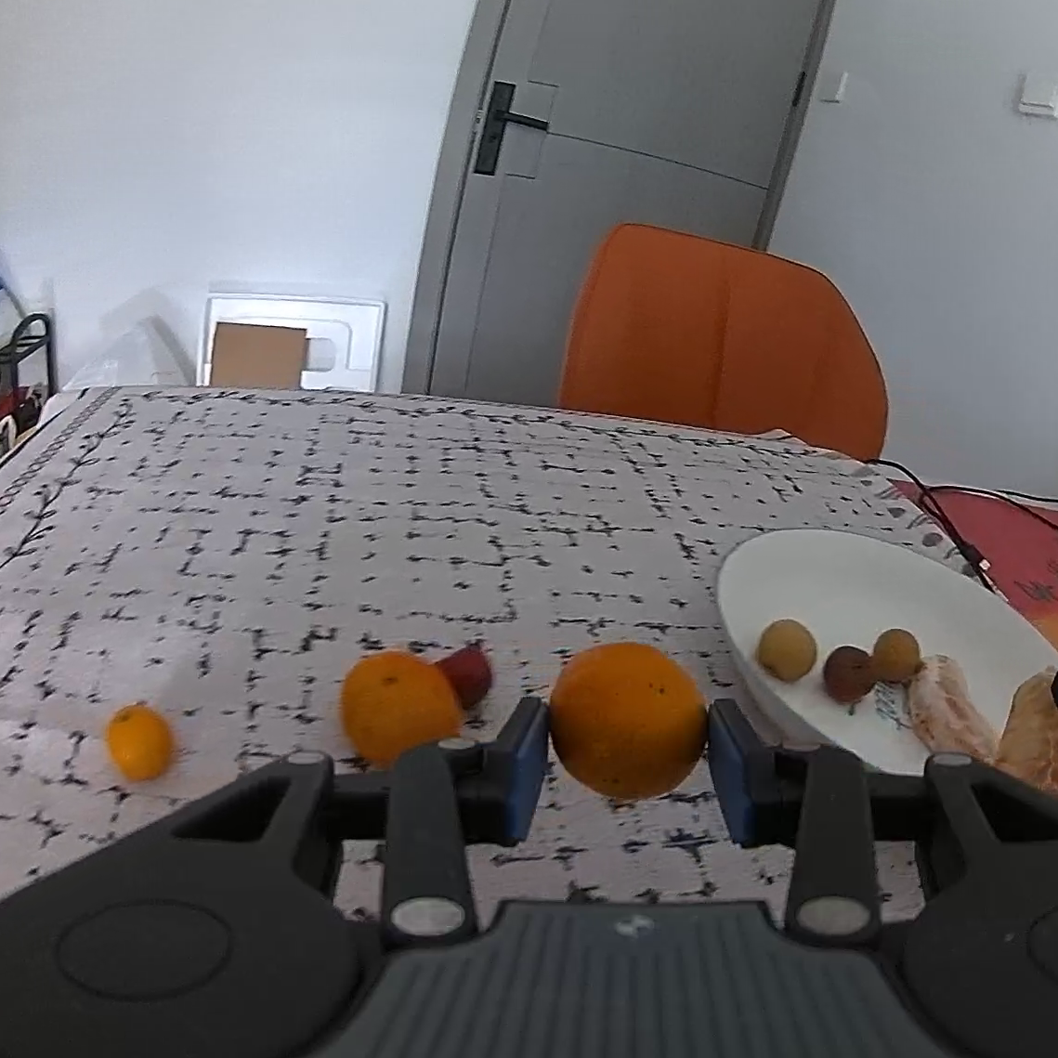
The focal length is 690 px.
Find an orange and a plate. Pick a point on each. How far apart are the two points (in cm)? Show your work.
Orange: at (627, 721), depth ≈ 13.4 cm
Plate: at (862, 581), depth ≈ 37.3 cm
Offset in the image plane ≈ 13.0 cm
Depth offset = 37.3 − 13.4 = 23.9 cm
Total distance = √(offset in the image plane² + depth offset²) = √(13.0² + 23.9²) = 27.2 cm
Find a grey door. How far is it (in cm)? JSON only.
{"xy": [639, 163], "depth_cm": 152.0}
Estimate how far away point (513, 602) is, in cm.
31.4
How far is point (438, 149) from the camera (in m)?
1.371
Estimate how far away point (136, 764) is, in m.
0.172
